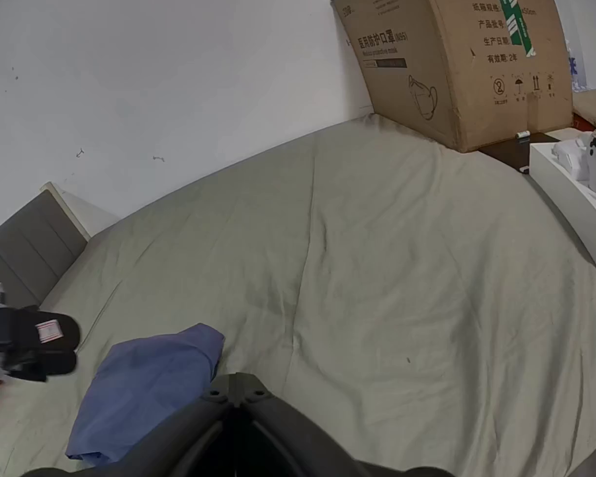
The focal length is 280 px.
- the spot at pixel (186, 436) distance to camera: 6 centimeters
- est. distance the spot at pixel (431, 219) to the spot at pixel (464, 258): 10 centimeters
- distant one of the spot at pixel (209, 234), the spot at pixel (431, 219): the spot at pixel (209, 234)
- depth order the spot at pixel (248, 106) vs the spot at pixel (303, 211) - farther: the spot at pixel (248, 106)
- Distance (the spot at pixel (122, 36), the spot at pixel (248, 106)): 61 centimeters
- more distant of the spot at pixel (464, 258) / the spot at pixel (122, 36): the spot at pixel (122, 36)
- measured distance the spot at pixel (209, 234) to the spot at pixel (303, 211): 23 centimeters
